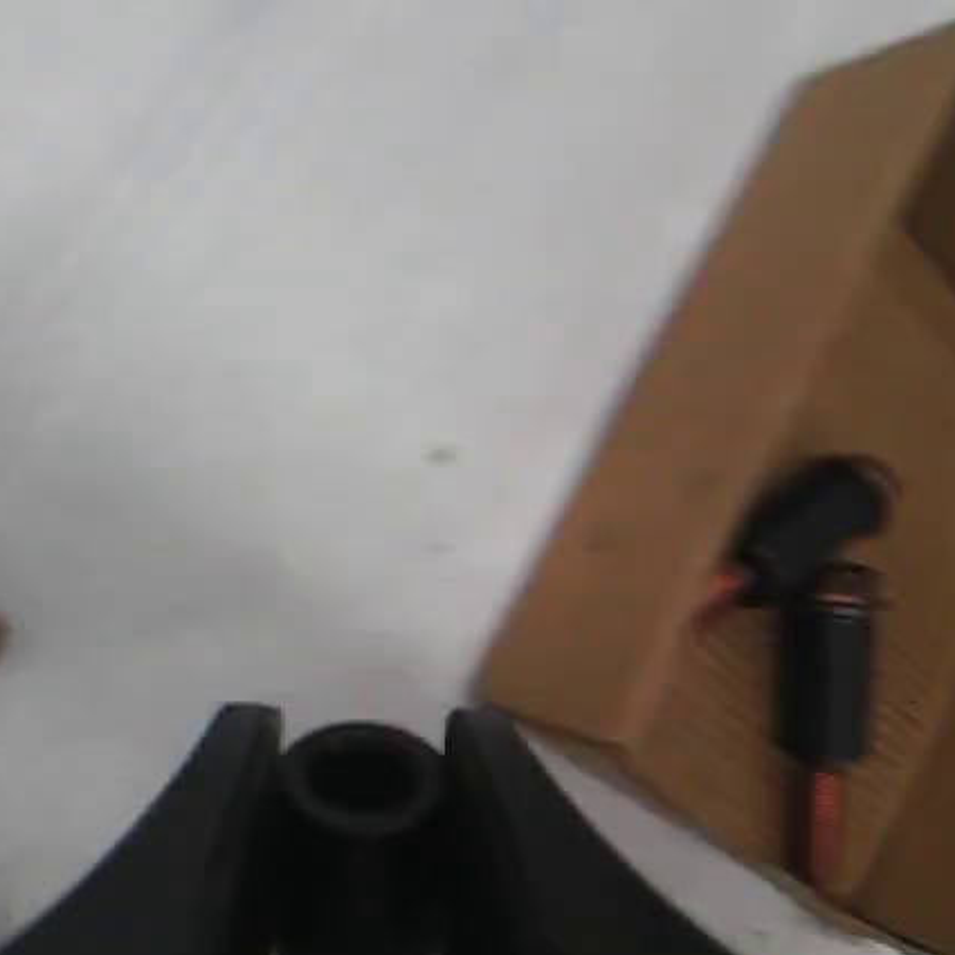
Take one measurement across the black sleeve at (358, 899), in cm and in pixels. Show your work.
True size ~ 1.5 cm
Edge pixels: (285, 897), (437, 903)
Apparent size = sqrt((437 - 285)**2 + (903 - 897)**2) = 152 px
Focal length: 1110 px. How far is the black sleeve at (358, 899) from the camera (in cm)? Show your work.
Distance from the camera = focal length * true size / apparent size = 1110 * 1.5 / 152 = 11.0 cm
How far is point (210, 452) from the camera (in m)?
0.184
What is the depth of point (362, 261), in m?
0.195
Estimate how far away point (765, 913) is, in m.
0.267
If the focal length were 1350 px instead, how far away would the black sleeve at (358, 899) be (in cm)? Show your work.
Distance from the camera = focal length * true size / apparent size = 1350 * 1.5 / 152 = 13.3 cm
